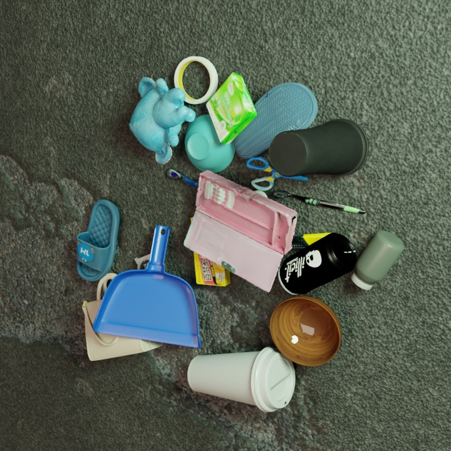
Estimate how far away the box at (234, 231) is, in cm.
115.7
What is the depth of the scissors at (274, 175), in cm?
113.5
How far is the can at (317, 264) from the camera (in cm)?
110.2
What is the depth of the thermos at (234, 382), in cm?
124.3
